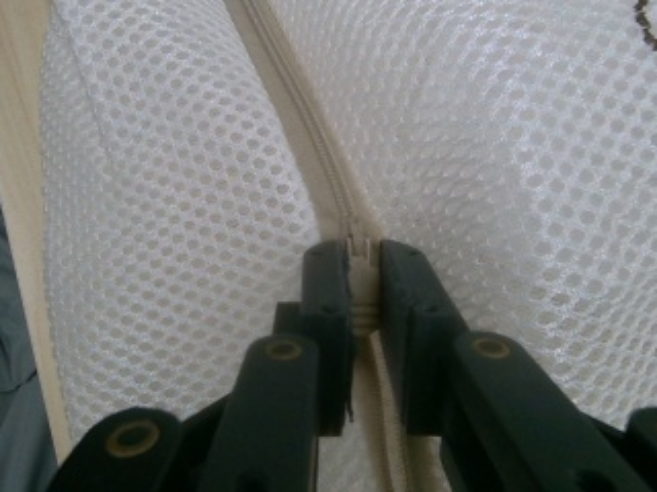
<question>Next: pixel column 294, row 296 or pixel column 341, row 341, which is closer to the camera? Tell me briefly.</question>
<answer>Should be pixel column 341, row 341.</answer>
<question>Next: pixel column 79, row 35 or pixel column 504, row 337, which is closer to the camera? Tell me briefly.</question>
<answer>Should be pixel column 504, row 337.</answer>
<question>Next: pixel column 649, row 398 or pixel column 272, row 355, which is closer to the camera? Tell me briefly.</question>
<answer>Should be pixel column 272, row 355.</answer>
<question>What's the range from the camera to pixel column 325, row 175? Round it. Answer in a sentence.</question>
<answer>It's 4 inches away.</answer>
